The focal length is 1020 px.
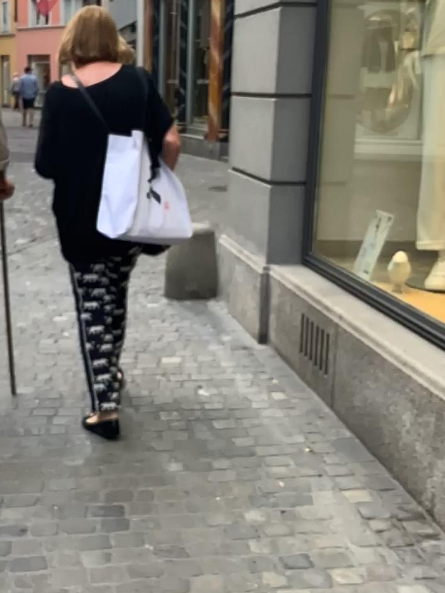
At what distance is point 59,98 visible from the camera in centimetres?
366

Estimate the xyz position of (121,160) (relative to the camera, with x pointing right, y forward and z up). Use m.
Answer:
(-0.36, 3.59, 0.48)

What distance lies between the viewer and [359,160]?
486 centimetres

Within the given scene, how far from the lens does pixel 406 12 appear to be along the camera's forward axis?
485 centimetres

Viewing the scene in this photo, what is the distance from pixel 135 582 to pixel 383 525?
78 cm

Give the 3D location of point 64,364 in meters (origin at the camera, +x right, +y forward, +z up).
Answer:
(-0.71, 4.55, -0.31)

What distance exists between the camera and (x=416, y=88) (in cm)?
487

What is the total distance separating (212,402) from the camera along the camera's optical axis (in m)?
4.06

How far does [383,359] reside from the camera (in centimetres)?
346

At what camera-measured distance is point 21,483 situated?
329 cm

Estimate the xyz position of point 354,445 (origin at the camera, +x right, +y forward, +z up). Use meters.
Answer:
(0.47, 3.65, -0.53)

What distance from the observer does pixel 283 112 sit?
4.92 metres

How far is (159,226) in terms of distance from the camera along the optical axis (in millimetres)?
3625
